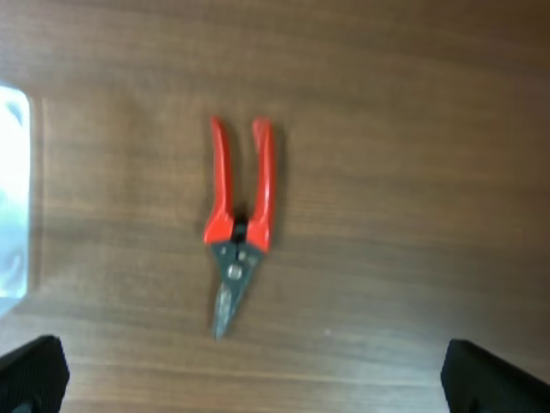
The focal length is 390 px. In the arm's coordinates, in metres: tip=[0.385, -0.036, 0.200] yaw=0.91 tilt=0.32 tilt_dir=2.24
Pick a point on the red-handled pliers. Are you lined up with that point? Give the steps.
Red-handled pliers: at (237, 235)
Going straight down, the gripper lands at: (236, 229)
Error right in the picture ~ 0.001 m
Error up in the picture ~ -0.006 m
Picture right, in the arm's axes = (cos(yaw), sin(yaw)) = (cos(0.91), sin(0.91)) = (0.614, 0.790)
Picture up, in the arm's axes = (-sin(yaw), cos(yaw)) = (-0.790, 0.614)
Move = error right * picture right + error up * picture up = 0.001 * (0.614, 0.790) + (-0.006) * (-0.790, 0.614) = (0.005, -0.003) m
Goal = tip + move = (0.385, -0.036) + (0.005, -0.003) = (0.390, -0.039) m
Distance to move = sqrt(0.005**2 + (-0.003)**2) = 0.006 m
Lined up (within 0.02 m)? 0.006 < 0.02, so yes
